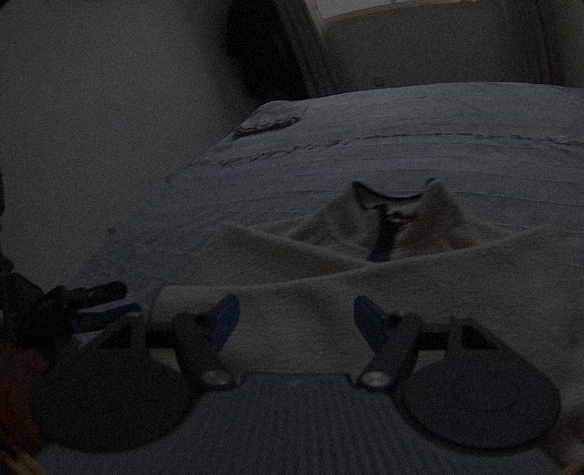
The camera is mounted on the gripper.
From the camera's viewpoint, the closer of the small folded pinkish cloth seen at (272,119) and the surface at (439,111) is the surface at (439,111).
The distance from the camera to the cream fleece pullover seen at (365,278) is 27.4 cm.
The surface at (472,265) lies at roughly 24.9 cm from the camera.
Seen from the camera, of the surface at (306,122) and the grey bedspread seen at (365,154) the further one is the surface at (306,122).
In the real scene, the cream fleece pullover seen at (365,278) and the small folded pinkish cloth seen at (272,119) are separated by 100.7 cm, point to point.
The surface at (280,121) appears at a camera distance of 103.8 cm.
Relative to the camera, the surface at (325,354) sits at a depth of 23.3 cm.
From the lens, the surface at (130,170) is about 133.4 cm away.
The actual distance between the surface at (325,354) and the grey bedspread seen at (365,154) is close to 49.6 cm.
